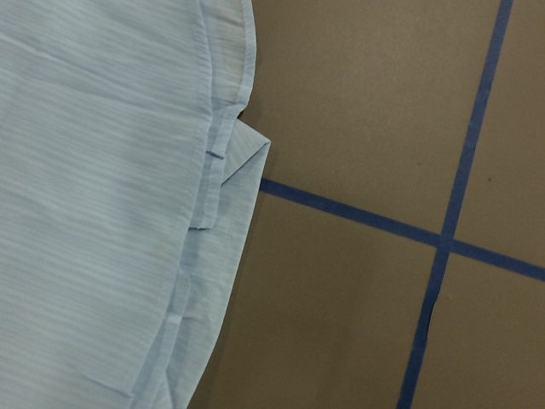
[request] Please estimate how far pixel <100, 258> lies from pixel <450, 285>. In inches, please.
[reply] 9.6 inches
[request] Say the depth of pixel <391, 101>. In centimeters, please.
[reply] 29.4 centimeters
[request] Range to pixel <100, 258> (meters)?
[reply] 0.262 meters
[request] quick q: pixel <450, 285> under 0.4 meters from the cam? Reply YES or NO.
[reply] YES
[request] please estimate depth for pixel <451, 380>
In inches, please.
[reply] 10.7 inches
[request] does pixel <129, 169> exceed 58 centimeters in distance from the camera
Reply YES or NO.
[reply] NO
